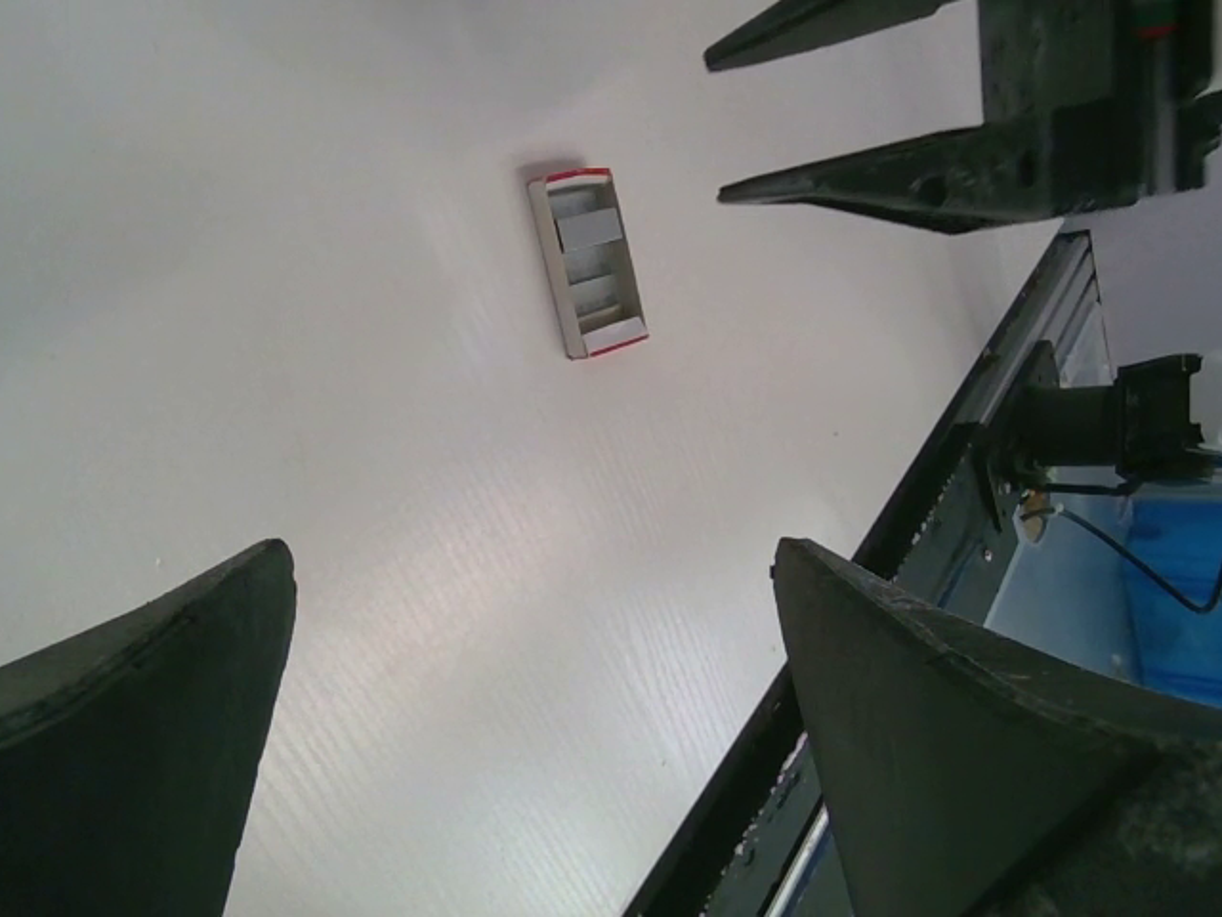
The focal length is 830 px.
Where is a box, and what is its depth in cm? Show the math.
Location: (587, 289)
Edge pixels: (567, 170), (608, 349)
Size in the image = sqrt((608 - 567)^2 + (349 - 170)^2) = 184 px
Physical size ≈ 6.9 cm
Depth = focal length * physical size / size in the image = 830 * 6.9 / 184 = 31.1 cm
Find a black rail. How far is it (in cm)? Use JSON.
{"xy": [915, 499], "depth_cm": 54.2}
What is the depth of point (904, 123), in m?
0.533
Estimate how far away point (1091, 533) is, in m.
0.817
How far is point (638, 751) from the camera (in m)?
0.340
